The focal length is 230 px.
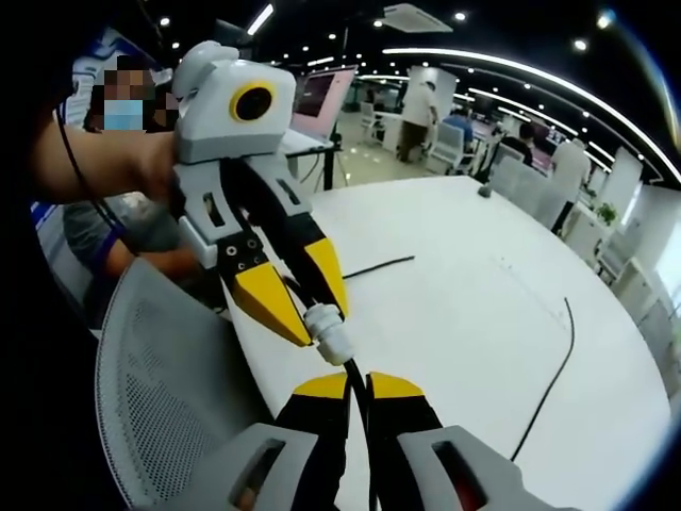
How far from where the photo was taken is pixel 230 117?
0.328 ft

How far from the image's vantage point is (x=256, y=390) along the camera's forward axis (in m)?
0.259

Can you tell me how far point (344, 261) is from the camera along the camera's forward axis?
43.3cm

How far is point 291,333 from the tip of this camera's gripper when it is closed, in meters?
0.049

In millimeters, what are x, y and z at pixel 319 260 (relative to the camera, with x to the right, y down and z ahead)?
(-18, -3, 128)

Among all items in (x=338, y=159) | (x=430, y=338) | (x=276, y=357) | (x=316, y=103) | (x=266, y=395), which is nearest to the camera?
(x=266, y=395)

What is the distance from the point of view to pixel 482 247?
530mm

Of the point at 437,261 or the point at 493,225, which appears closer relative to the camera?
the point at 437,261

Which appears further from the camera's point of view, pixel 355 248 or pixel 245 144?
pixel 355 248

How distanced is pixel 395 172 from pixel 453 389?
3.097 m

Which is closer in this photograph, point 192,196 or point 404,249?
point 192,196

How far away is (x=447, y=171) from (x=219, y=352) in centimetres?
336.7

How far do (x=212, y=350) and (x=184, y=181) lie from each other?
9.52 inches

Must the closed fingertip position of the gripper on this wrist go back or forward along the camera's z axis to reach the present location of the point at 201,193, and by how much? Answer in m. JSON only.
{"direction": "back", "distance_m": 0.021}

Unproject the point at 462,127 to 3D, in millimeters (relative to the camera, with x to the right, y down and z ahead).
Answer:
(1340, -1652, 2091)

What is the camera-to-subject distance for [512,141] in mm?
1642

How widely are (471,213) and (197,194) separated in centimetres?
77.6

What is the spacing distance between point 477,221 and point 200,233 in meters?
0.736

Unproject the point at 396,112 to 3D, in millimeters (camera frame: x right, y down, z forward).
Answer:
(1050, -3509, 4248)

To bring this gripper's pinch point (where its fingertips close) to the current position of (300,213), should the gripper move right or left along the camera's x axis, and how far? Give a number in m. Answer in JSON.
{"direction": "left", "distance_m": 0.036}

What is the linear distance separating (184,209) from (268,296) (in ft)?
0.230

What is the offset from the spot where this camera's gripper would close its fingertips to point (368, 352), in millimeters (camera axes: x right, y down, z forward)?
(21, 62, 172)

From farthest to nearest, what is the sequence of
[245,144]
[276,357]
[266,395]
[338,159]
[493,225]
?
[338,159]
[493,225]
[276,357]
[266,395]
[245,144]

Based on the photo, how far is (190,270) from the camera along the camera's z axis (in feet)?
1.197

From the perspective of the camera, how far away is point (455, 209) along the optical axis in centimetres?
68.3

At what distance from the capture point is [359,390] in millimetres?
103

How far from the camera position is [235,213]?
116 millimetres
